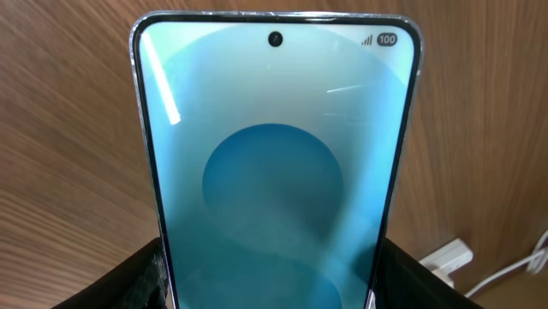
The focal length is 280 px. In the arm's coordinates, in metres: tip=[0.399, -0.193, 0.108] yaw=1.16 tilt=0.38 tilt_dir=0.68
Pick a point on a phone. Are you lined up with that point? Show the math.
Phone: at (275, 90)
Going straight down, the gripper lands at: (271, 253)
Gap right in the image ≈ 0.003 m
Gap up in the image ≈ 0.056 m
Image right, in the arm's axes = (cos(yaw), sin(yaw)) = (cos(1.16), sin(1.16)) = (0.399, 0.917)
Image up, in the arm's axes = (-sin(yaw), cos(yaw)) = (-0.917, 0.399)
Move = gap right × image right + gap up × image up = 0.003 × (0.399, 0.917) + 0.056 × (-0.917, 0.399) = (-0.050, 0.025) m
Target = tip + move = (0.399, -0.193) + (-0.050, 0.025) = (0.349, -0.168) m
Length of the move = √((-0.050)² + 0.025²) = 0.056 m
Lined up (within 0.02 m)? 0.056 ≥ 0.02, so no
